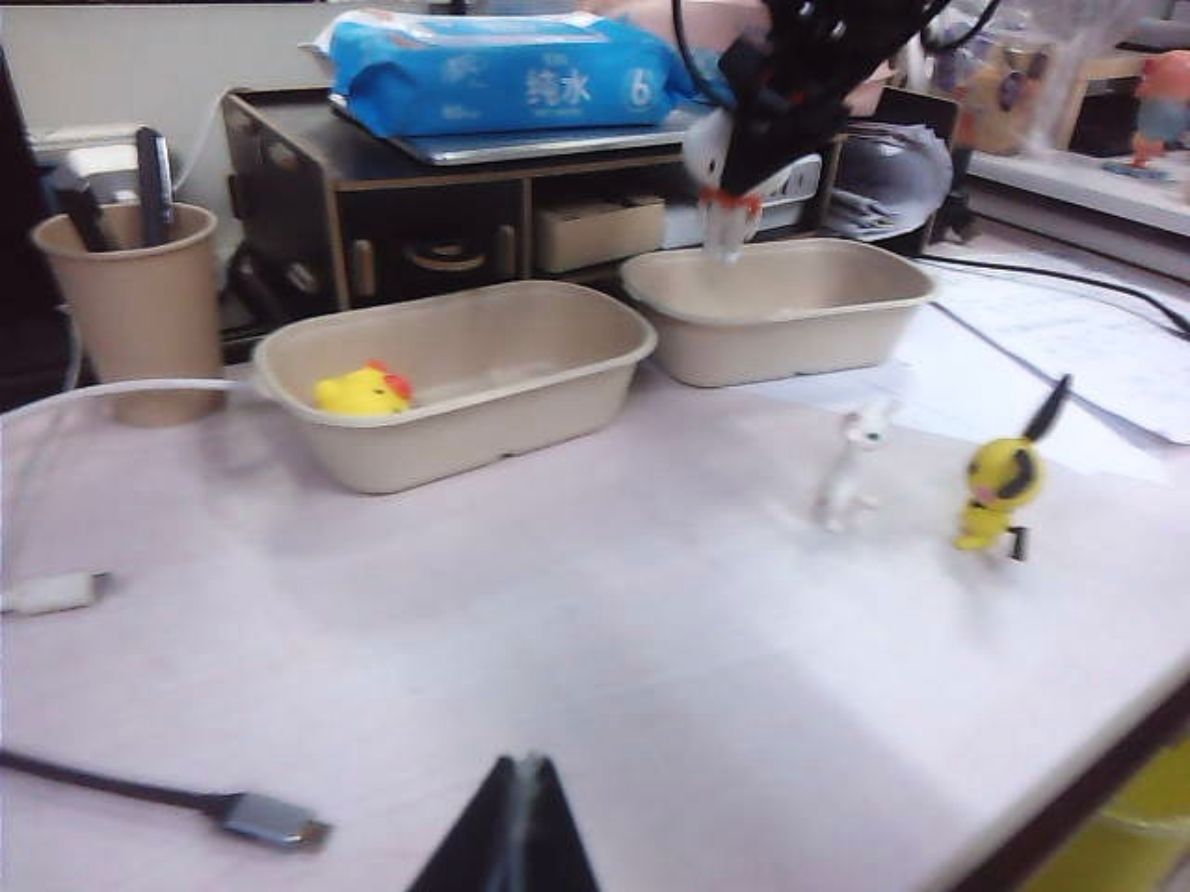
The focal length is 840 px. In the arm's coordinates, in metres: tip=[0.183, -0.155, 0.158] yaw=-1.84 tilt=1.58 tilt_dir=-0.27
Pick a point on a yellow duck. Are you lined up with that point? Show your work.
Yellow duck: at (365, 391)
Spot straight below the gripper: below the picture
Gap right in the picture: about -0.100 m
Gap up in the picture: about 0.275 m
Picture right, in the arm's axes = (cos(yaw), sin(yaw)) = (cos(-1.84), sin(-1.84)) = (-0.266, -0.964)
Picture up, in the arm's axes = (-sin(yaw), cos(yaw)) = (0.964, -0.266)
Move = gap right * picture right + gap up * picture up = -0.100 * (-0.266, -0.964) + 0.275 * (0.964, -0.266) = (0.292, 0.023) m
Goal = tip + move = (0.183, -0.155) + (0.292, 0.023) = (0.475, -0.132) m
Length of the move = sqrt(0.292^2 + 0.023^2) = 0.293 m
Lined up (within 0.02 m)? 0.293 >= 0.02, so no
